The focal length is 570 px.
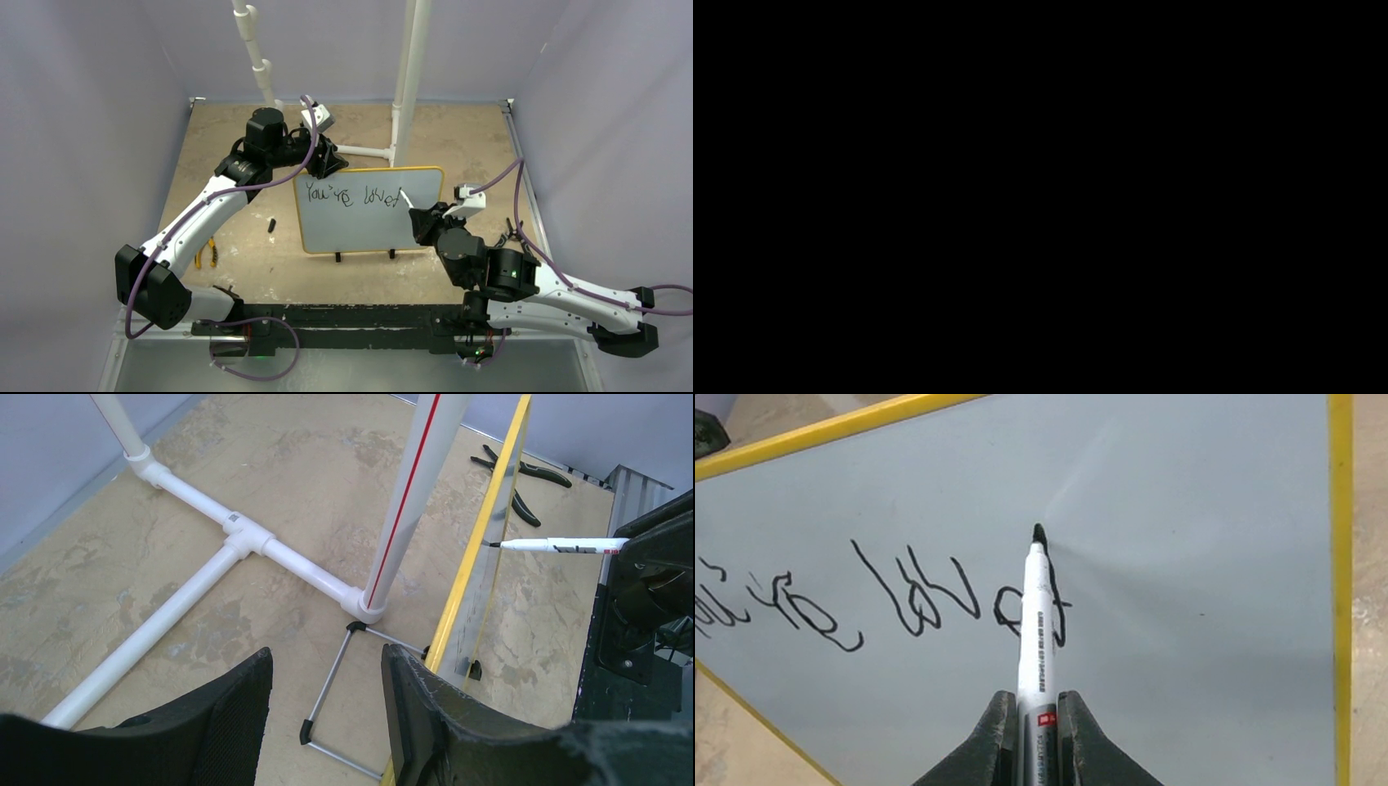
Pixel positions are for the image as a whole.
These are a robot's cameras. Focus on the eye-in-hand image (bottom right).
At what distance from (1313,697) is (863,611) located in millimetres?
199

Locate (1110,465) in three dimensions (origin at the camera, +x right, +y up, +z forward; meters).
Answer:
(0.021, 0.038, 0.178)

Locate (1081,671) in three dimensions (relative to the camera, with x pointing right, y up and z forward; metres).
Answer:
(0.018, -0.037, 0.252)

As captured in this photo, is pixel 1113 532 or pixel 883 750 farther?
pixel 883 750

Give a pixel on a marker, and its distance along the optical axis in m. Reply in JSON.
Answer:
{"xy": [1034, 631], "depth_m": 0.163}

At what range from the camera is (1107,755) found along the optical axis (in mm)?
100

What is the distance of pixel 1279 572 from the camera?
0.189m

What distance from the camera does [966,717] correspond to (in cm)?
30.4

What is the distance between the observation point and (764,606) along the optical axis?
0.902 feet

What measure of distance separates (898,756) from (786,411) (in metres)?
0.608

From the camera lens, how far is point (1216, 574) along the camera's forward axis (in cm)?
19.7

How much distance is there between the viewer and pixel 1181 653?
0.228 m

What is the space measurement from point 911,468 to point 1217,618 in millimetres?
122

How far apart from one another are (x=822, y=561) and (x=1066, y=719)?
15.6cm

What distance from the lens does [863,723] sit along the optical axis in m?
0.337

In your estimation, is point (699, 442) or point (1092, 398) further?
point (699, 442)

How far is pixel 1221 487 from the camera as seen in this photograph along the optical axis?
0.572ft
